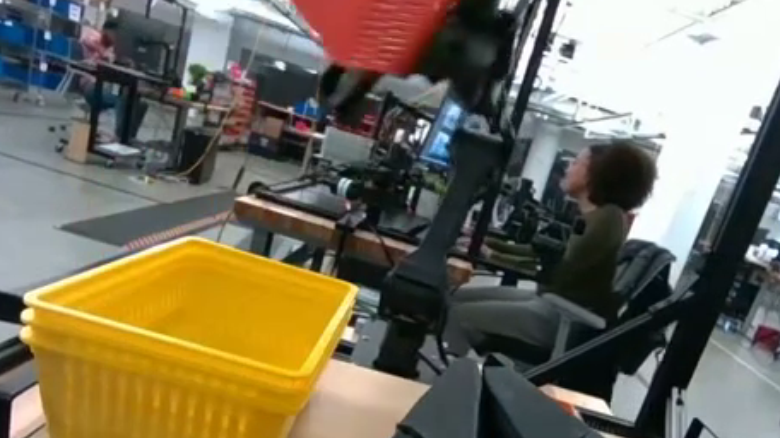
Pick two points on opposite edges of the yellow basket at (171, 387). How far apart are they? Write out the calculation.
True size ≈ 11.1 cm
Edge pixels: (24, 314), (308, 396)
Size in pixels = √((308 − 24)² + (396 − 314)²) = 296 px
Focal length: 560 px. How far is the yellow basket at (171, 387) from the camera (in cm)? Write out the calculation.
Depth = focal length × true size / size in pixels = 560 × 11.1 / 296 = 21.0 cm
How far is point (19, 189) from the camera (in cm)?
396.9
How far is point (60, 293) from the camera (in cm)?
22.8
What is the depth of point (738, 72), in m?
4.437
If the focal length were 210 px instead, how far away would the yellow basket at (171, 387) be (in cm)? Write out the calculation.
Depth = focal length × true size / size in pixels = 210 × 11.1 / 296 = 7.9 cm
